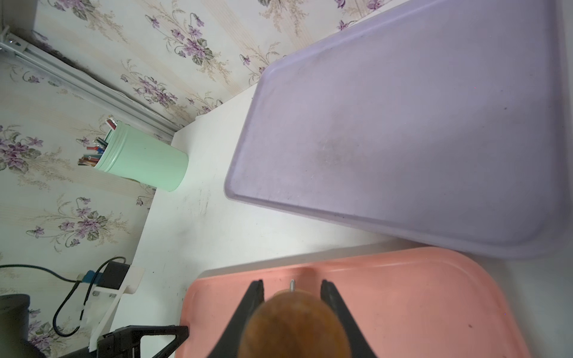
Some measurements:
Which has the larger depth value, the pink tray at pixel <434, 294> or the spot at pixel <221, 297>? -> The spot at pixel <221, 297>.
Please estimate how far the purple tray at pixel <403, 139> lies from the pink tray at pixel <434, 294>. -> Approx. 133 mm.
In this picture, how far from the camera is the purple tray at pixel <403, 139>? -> Approx. 210 mm.
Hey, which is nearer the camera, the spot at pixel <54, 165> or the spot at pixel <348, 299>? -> The spot at pixel <348, 299>.
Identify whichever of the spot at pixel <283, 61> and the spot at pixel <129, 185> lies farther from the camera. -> The spot at pixel <129, 185>.
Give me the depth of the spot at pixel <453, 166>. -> Approx. 176 mm.
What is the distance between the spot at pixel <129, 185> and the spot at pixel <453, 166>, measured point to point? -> Approx. 741 mm.
